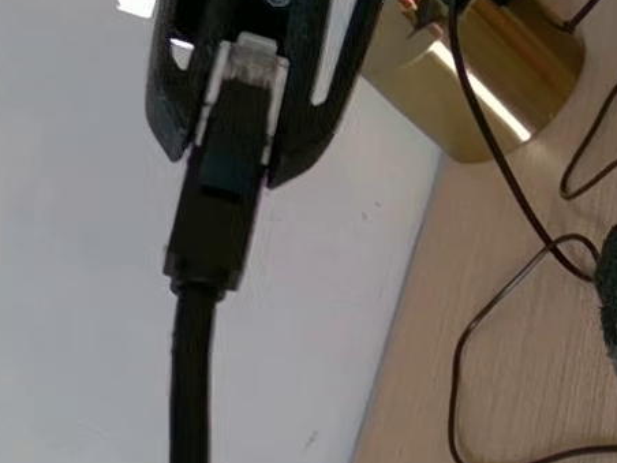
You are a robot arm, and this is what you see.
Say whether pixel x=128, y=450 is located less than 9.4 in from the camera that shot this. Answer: nope
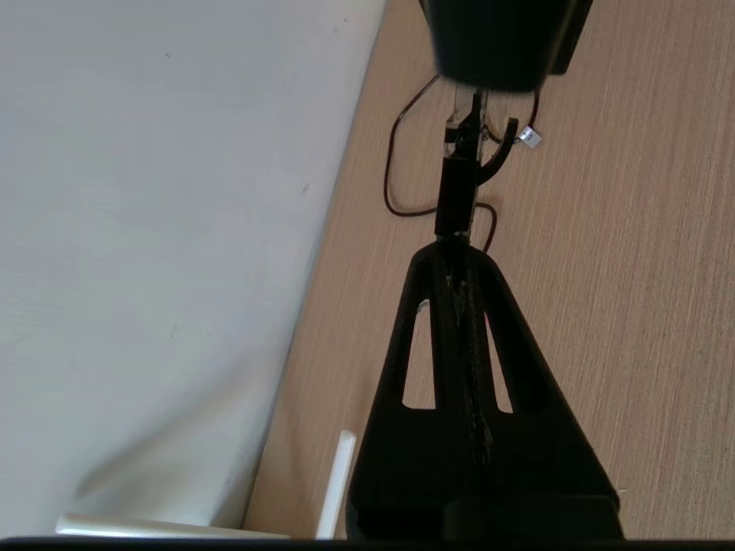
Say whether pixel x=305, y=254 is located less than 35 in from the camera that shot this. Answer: yep
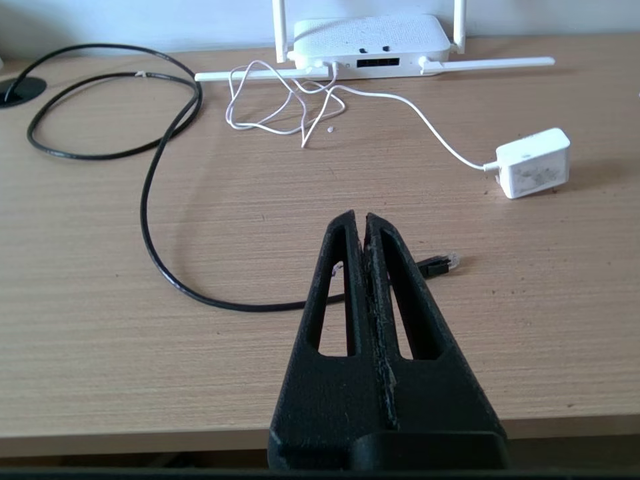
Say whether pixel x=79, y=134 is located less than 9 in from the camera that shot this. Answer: nope
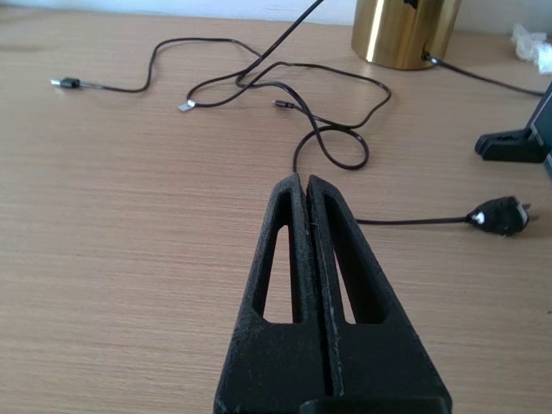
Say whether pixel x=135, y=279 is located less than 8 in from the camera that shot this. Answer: nope
